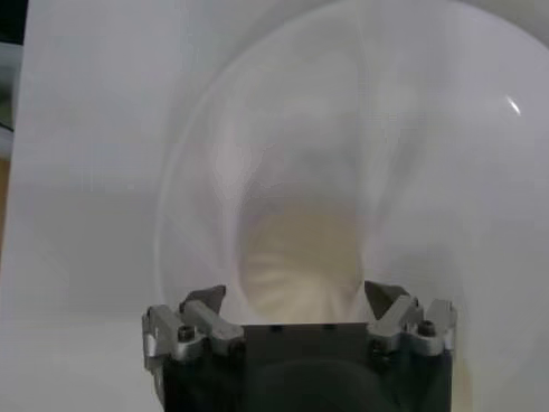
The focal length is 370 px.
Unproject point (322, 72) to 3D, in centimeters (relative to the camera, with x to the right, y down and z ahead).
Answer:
(3.2, -9.0, 24.8)

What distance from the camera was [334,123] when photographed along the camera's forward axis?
0.837 ft

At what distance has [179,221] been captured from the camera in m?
0.238

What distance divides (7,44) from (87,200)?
702 millimetres

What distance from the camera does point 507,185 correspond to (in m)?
0.259

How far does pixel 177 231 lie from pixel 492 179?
0.223 meters

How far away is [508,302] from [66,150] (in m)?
0.330

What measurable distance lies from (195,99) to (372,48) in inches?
4.98

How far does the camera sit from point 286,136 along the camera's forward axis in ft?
0.827

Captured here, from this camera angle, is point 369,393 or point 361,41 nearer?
point 369,393

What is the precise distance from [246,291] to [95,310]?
10.4cm

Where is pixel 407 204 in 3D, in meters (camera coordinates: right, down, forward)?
(0.094, -0.001, 0.258)

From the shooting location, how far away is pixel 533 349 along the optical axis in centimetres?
25.6

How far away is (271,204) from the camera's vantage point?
254 mm

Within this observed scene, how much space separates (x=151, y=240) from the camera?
25.6 cm

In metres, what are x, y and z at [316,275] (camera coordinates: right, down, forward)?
(0.029, 0.047, 0.248)

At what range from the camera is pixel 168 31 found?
261 mm

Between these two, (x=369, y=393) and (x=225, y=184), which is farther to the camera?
(x=225, y=184)

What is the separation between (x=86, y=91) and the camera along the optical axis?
25.9 centimetres

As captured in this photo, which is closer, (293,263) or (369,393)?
(369,393)

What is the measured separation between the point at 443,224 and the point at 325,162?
0.312 feet
